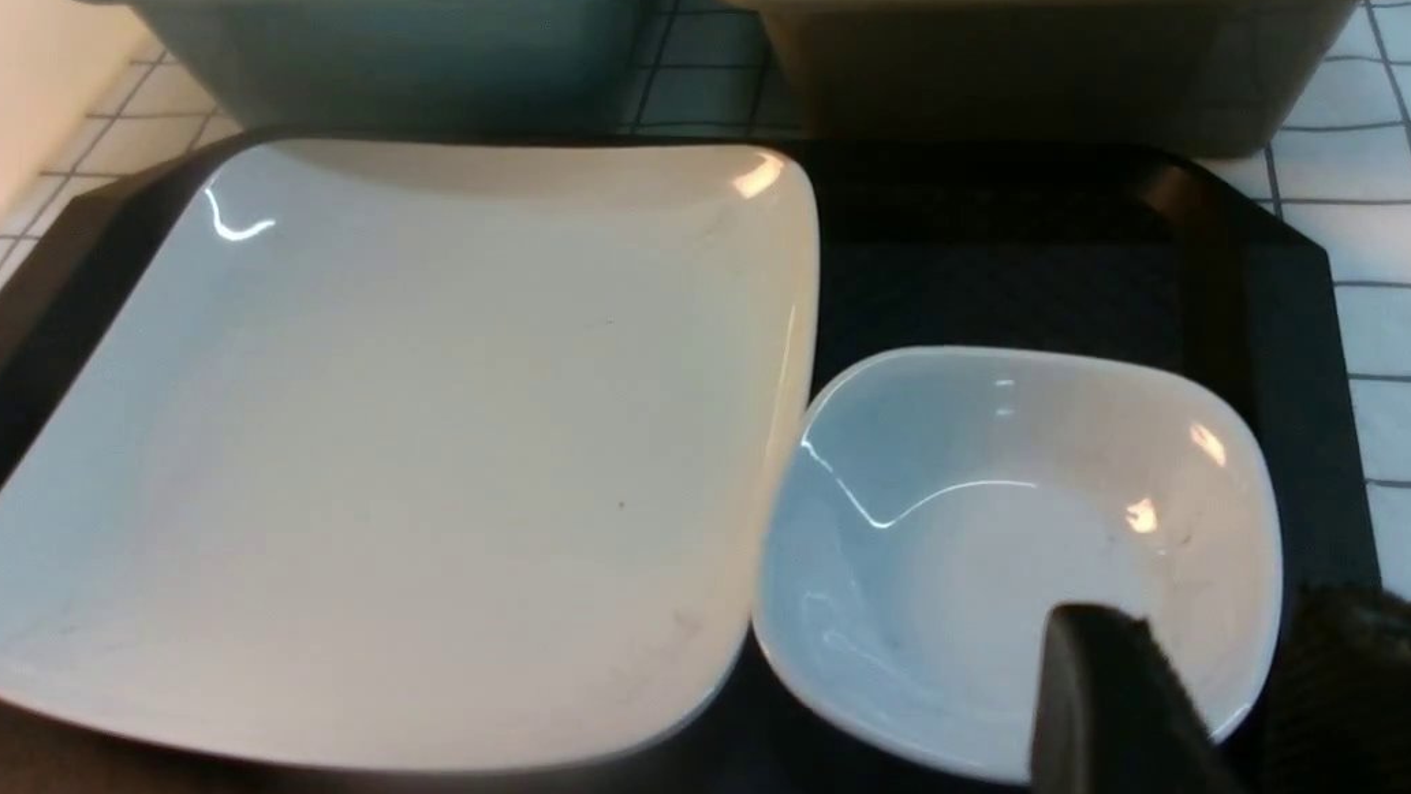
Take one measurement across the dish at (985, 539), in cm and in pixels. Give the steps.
True span ≈ 12.7 cm
Edges: (769, 531), (1280, 604)
Apparent span = √((1280 − 769)² + (604 − 531)²) = 516 px
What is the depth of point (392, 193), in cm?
47.1
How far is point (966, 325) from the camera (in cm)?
41.0
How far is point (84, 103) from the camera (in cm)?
54.0
